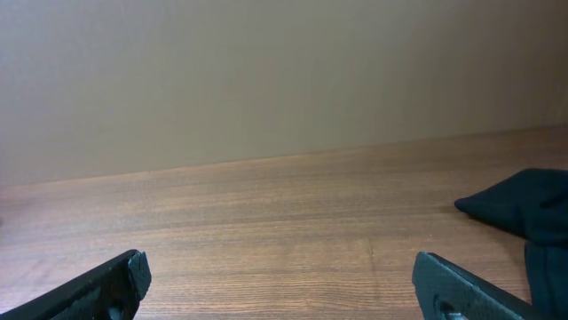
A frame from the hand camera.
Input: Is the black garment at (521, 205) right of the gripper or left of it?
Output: right
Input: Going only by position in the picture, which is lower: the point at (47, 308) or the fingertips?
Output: the point at (47, 308)
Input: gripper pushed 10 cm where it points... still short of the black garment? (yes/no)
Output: yes
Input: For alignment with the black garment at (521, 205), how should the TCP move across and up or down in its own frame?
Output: right 28.7 cm; down 12.2 cm
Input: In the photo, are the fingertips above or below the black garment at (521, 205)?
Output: below
